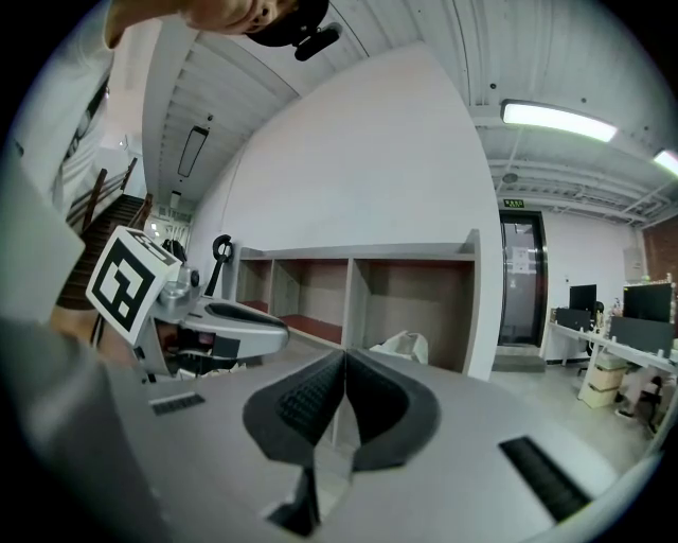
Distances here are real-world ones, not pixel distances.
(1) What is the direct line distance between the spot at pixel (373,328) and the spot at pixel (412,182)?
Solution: approximately 443 millimetres
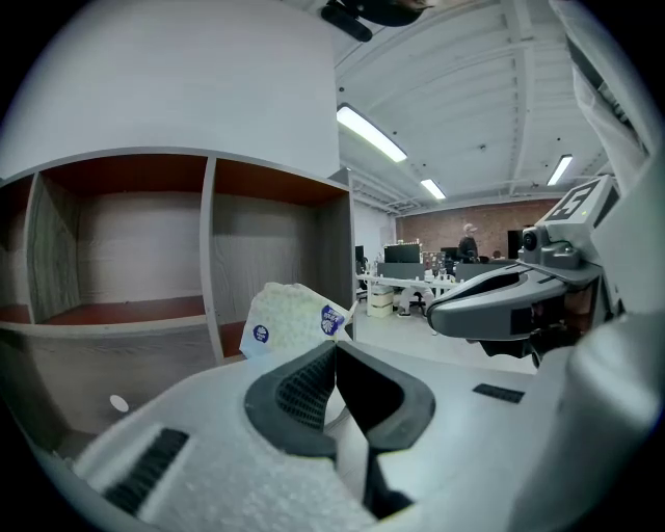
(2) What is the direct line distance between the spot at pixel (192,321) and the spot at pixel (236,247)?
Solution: approximately 176 millimetres
